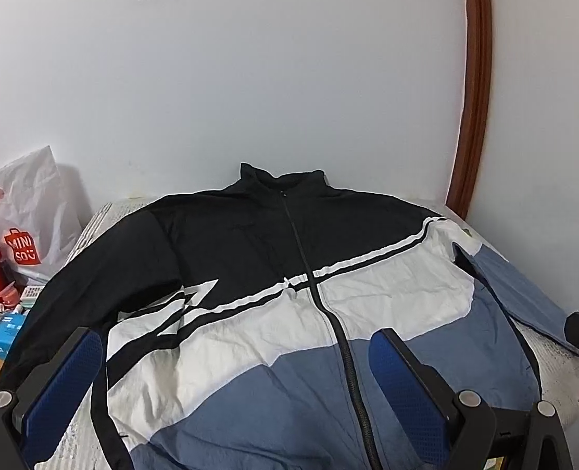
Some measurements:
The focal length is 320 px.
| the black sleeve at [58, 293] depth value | 14.9 in |
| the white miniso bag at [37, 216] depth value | 21.1 in |
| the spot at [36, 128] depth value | 21.7 in |
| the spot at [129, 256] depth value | 17.8 in |
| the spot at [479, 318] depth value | 16.4 in |
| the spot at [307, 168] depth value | 29.4 in |
